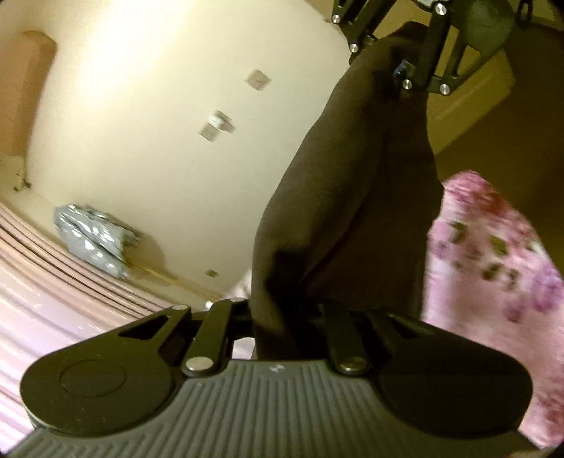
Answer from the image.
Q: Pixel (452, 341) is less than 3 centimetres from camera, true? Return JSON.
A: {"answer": false}
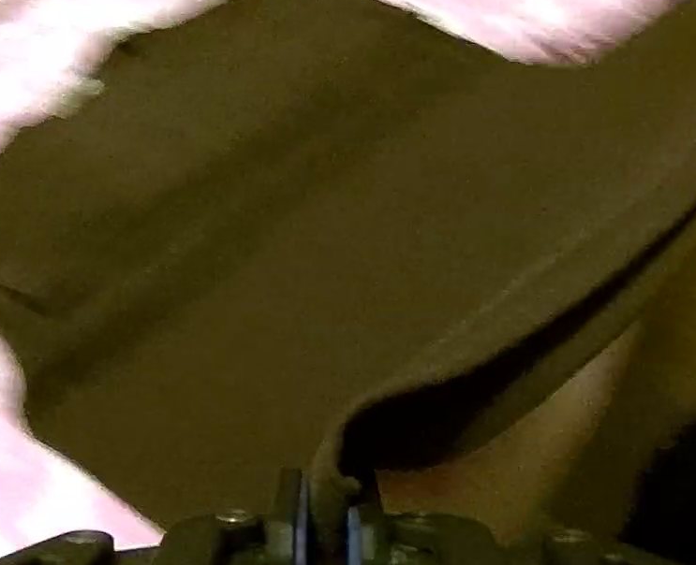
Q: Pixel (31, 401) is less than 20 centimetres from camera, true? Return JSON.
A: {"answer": false}
